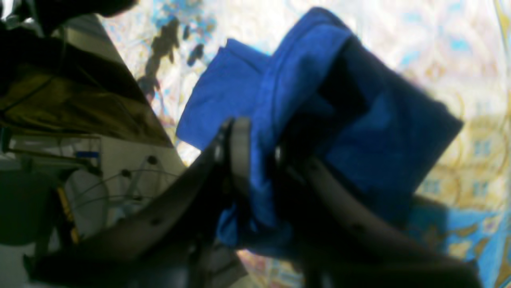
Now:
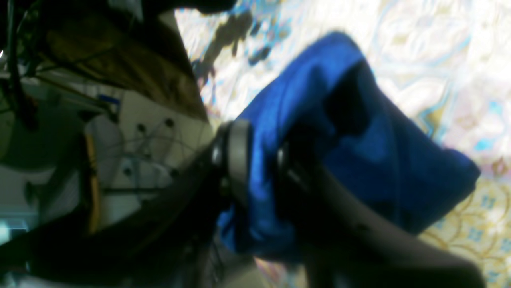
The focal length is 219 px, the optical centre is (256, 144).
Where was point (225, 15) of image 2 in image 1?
[156, 28]
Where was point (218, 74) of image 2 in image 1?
[163, 84]
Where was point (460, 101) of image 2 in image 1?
[374, 29]
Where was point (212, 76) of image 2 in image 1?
[158, 88]
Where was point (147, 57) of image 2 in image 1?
[105, 98]
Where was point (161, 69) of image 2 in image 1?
[123, 106]
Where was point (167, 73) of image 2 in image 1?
[130, 109]
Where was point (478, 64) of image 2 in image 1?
out of view
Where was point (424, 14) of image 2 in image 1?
out of view
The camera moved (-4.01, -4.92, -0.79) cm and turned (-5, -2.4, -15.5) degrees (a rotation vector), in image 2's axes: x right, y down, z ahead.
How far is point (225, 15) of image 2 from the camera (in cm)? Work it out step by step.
In image 1: (156, 28)
Lens distortion: small
With the camera's turn undone = (156, 28) rotated by (5, 2.4, 15.5) degrees = (200, -18)
Disparity in y = -18 - 15 = -33 px
Pixels from centre = -18 - 144 = -162 px
Depth = (focal length * move down - pixels from centre * move ahead) / disparity = (219 * (-4.92) - (-162) * (-0.79)) / (-33) = (-1077.48 - 127.98) / (-33) = -1205.46 / (-33) = 36.5 cm
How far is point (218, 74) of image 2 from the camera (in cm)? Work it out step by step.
In image 1: (163, 84)
Lens distortion: small
With the camera's turn undone = (163, 84) rotated by (5, 2.4, 15.5) degrees = (193, 42)
Disparity in y = 42 - 74 = -32 px
Pixels from centre = 42 - 144 = -102 px
Depth = (focal length * move down - pixels from centre * move ahead) / disparity = (219 * (-4.92) - (-102) * (-0.79)) / (-32) = (-1077.48 - 80.58) / (-32) = -1158.06 / (-32) = 36.2 cm
